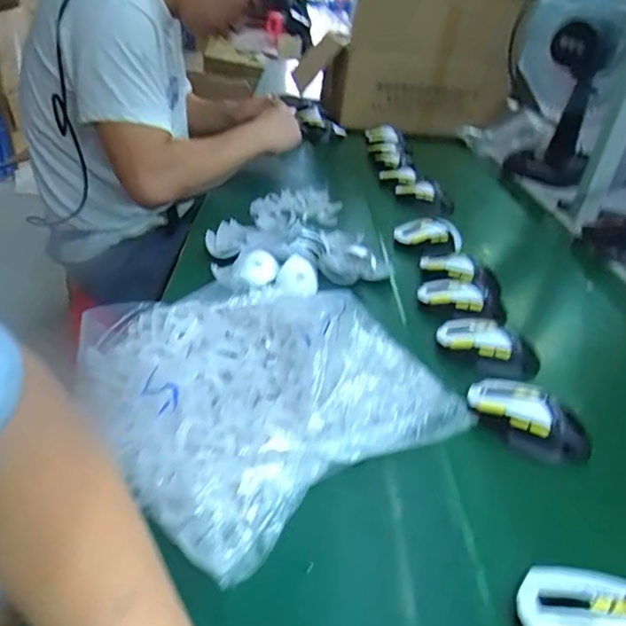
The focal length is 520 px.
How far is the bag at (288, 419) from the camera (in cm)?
49.1
